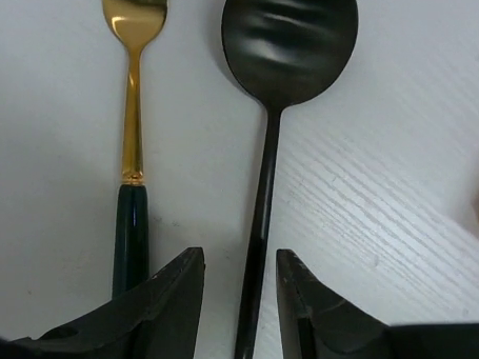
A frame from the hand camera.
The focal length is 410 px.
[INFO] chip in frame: false
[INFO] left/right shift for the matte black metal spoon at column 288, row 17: right 1.6 cm
